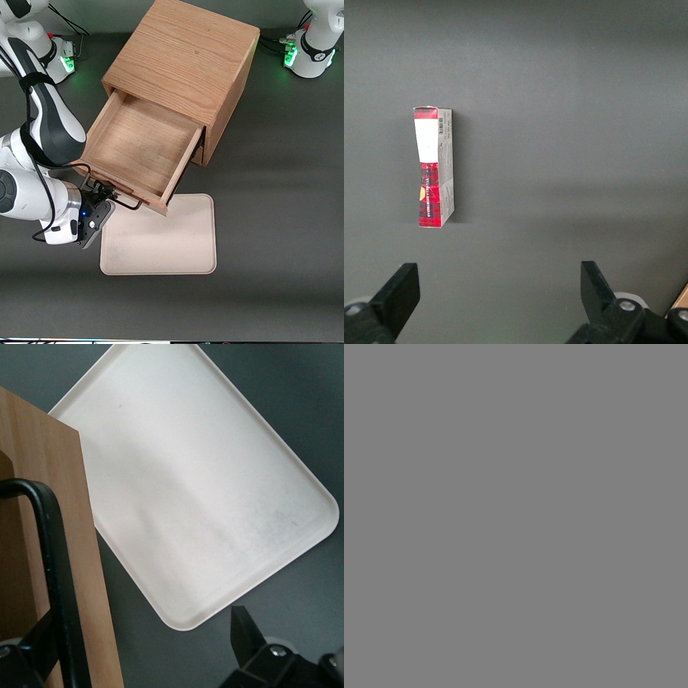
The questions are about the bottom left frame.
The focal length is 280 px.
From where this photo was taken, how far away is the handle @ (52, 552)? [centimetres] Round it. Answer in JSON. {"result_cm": 12}
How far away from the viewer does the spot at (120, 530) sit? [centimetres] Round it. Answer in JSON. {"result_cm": 41}
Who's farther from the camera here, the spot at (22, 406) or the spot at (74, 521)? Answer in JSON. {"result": "spot at (74, 521)"}
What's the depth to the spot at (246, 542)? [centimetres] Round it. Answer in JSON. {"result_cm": 37}
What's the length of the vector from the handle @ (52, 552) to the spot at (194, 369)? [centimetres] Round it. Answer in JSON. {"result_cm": 35}
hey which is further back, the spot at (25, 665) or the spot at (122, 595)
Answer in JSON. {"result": "spot at (122, 595)"}
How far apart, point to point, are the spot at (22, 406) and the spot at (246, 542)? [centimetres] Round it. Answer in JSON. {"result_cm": 29}
